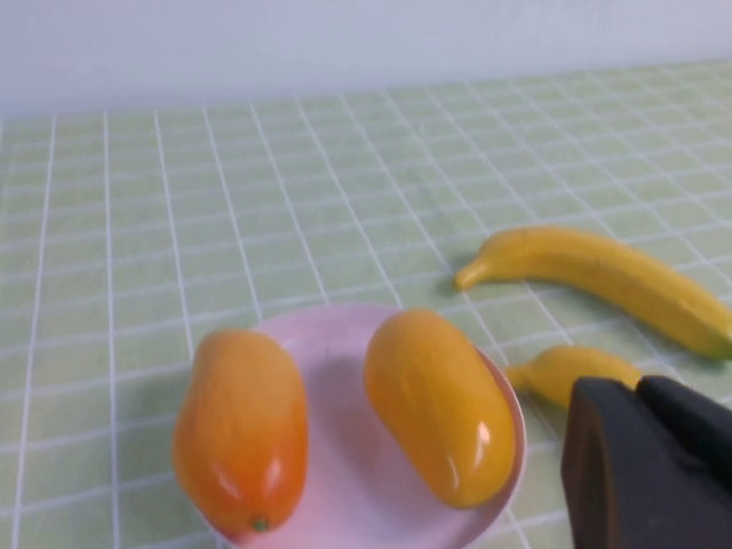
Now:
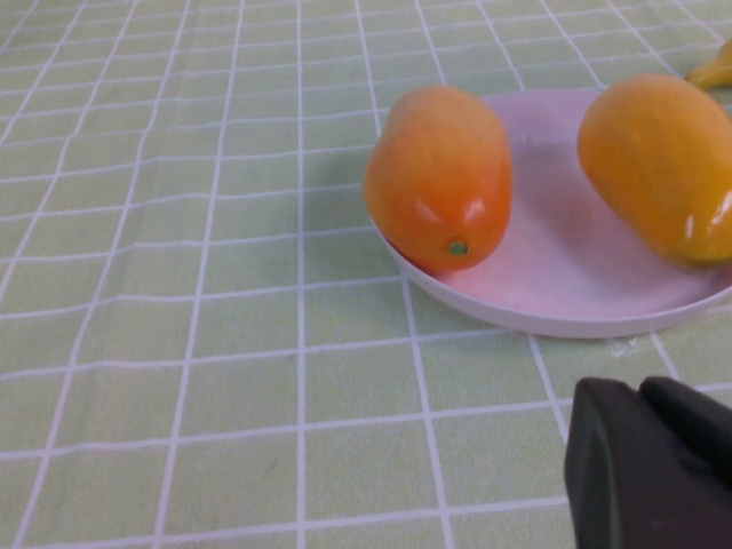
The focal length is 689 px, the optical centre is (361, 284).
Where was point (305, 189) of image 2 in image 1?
[118, 427]
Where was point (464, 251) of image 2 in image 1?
[266, 527]
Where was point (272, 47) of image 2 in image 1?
[80, 242]
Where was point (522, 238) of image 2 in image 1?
[323, 469]
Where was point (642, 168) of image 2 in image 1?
[412, 419]
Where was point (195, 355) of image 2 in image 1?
out of view
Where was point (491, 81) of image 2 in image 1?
[293, 279]
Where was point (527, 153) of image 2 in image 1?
[327, 366]
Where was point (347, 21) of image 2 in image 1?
[155, 206]
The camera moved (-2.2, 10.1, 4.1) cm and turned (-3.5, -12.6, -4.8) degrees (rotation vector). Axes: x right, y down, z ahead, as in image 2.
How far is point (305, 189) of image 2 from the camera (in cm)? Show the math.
Match in image 1: (118, 427)
Lens distortion: small
Without the rotation = (118, 427) rotated by (3.5, 12.6, 4.8) degrees = (271, 364)
Parallax in y = 364 − 189 = 175 px
Pixels from centre = 364 − 284 = 80 px
Depth = (focal length × move down − pixels from centre × move ahead) / parallax = (689 × 10.1 − 80 × 4.1) / 175 = (6958.9 − 328) / 175 = 6630.9 / 175 = 37.9 cm
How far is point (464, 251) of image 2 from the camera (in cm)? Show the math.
Match in image 1: (266, 527)
Lens distortion: small
Without the rotation = (266, 527) rotated by (3.5, 12.6, 4.8) degrees = (401, 476)
Parallax in y = 476 − 251 = 225 px
Pixels from centre = 476 − 284 = 192 px
Depth = (focal length × move down − pixels from centre × move ahead) / parallax = (689 × 10.1 − 192 × 4.1) / 225 = (6958.9 − 787.2) / 225 = 6171.7 / 225 = 27.4 cm
